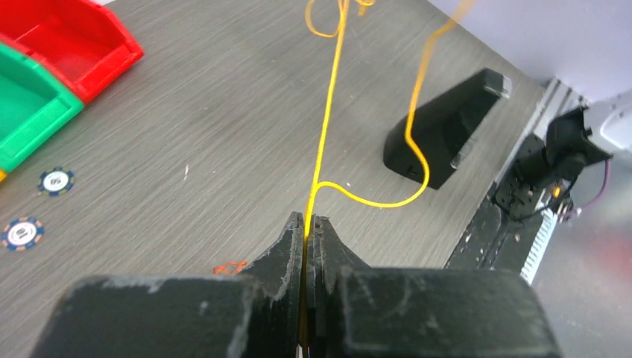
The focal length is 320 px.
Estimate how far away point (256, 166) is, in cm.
48.6
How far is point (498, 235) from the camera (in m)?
0.529
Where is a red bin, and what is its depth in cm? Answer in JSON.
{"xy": [68, 33], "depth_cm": 50.5}
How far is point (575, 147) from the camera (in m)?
0.466
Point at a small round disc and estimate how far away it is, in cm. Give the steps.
Position in the image: (22, 233)
Endpoints: (22, 218), (22, 250)
Size in the image = 250 − 218 = 32 px
True size ≈ 3.9 cm
Depth = focal length × true size ÷ size in the image = 320 × 3.9 ÷ 32 = 39.0 cm
